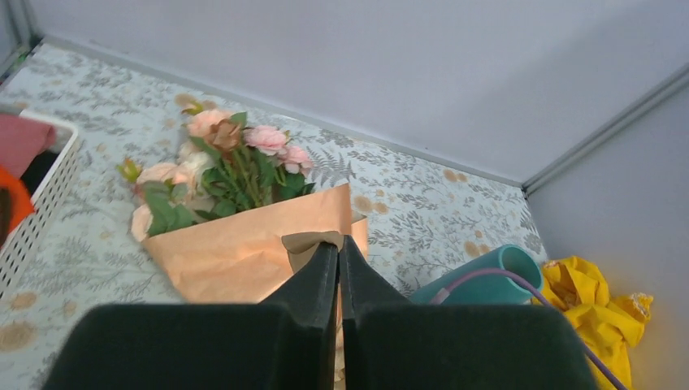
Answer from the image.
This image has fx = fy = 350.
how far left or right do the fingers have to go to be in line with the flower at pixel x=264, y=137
12.7 centimeters left.
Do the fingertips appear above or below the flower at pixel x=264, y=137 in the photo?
Below.
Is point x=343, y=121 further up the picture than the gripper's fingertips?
Yes.
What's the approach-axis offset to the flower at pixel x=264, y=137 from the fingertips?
34.5 centimeters.
